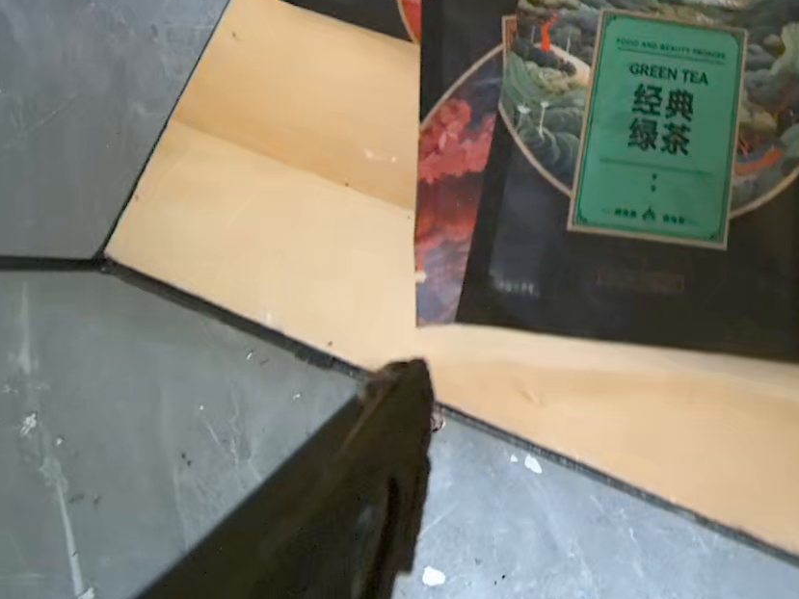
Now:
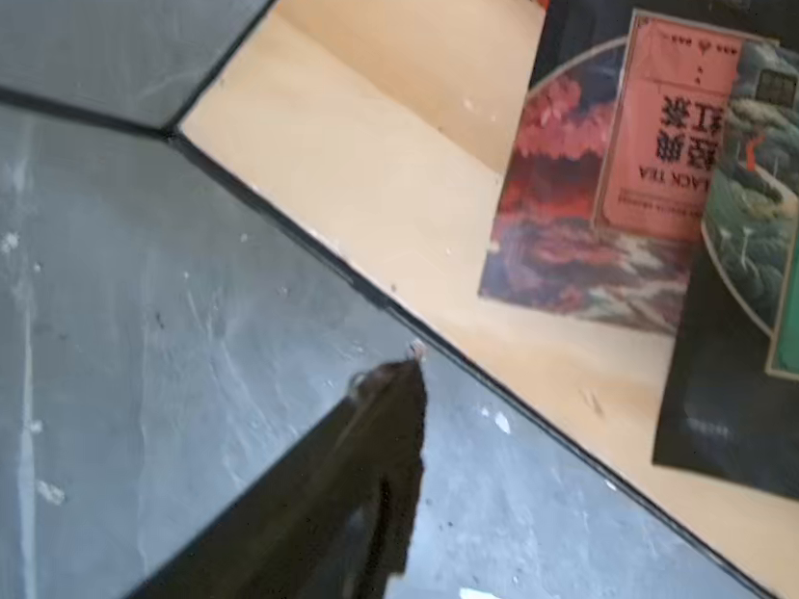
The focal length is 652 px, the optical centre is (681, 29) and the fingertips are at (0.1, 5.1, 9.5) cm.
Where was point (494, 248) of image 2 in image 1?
[421, 278]
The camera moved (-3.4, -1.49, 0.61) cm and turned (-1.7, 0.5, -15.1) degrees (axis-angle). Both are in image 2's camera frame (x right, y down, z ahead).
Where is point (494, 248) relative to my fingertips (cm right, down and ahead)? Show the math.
Match in image 1: (421, 278)
Lens distortion: small
Corrected for the turn = (421, 278) rotated by (1.7, -0.5, 15.1) degrees = (364, 181)
Parallax in x = 364 - 494 = -130 px
Pixels from centre = 364 - 681 = -317 px
Depth = (focal length * move right - pixels from centre * move ahead) / parallax = (652 * (-3.4) - (-317) * 0.61) / (-130) = (-2216.8 - (-193.37)) / (-130) = -2023.43 / (-130) = 15.6 cm
Right of the camera ≈ -4.5 cm
Down from the camera ≈ 4.9 cm
From the fingertips = (right, down, depth) - fingertips = (-4.5, 4.9, 15.6) - (0.1, 5.1, 9.5) = (-4.6, -0.2, 6.1) cm
Would closing now pinch that exact spot? no
